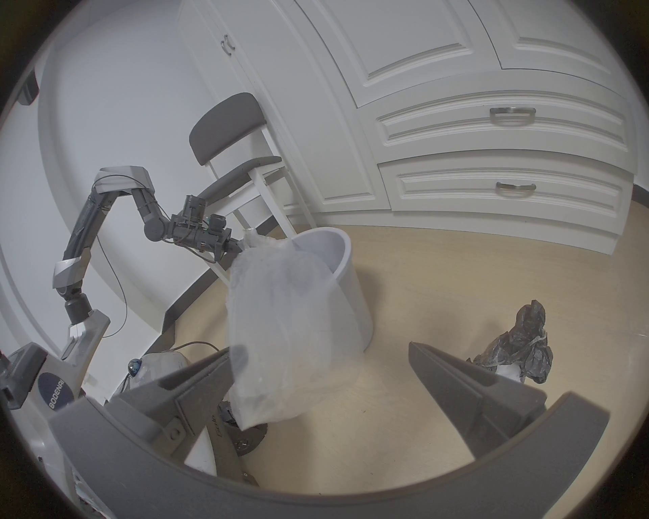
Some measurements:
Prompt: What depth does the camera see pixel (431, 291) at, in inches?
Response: 15.7 in.

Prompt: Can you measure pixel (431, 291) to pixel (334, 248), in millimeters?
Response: 274 mm.

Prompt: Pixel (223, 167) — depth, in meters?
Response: 0.923 m.

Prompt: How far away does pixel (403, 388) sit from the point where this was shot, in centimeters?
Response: 27.0 cm.

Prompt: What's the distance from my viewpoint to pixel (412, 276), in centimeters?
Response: 46.3 cm.

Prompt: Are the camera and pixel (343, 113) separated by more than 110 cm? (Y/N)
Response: N.

